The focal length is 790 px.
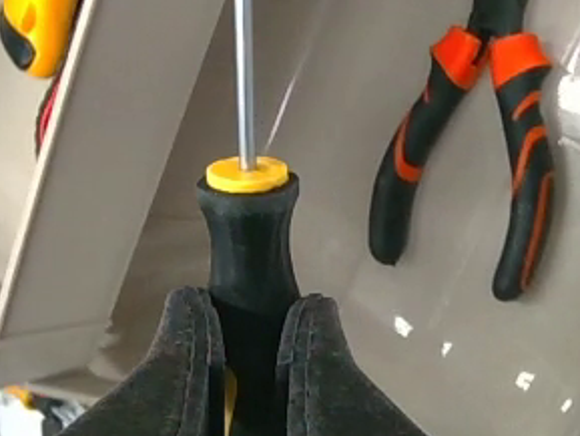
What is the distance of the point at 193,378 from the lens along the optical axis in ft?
0.325

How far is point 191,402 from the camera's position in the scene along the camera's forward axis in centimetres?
9.1

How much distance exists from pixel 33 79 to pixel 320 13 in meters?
0.133

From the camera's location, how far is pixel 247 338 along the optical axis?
0.395 feet

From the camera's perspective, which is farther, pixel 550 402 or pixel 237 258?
pixel 550 402

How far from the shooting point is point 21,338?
231mm

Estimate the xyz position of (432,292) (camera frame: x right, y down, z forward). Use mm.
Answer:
(57, 30, 318)

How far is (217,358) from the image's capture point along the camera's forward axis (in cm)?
10.7

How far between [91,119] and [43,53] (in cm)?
4.4

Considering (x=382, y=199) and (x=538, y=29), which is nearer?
(x=538, y=29)

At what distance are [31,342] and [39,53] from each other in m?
0.087

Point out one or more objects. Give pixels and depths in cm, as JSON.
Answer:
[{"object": "black-and-yellow screwdriver", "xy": [247, 236], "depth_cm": 13.1}]

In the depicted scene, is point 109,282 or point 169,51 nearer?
point 169,51

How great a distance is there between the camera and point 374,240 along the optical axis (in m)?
0.314

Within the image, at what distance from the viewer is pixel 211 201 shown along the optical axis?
13.1 cm

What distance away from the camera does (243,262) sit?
13.2 centimetres

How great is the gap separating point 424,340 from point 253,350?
21.8 centimetres

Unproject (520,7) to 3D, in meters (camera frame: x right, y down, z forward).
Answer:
(0.083, -0.076, 0.281)
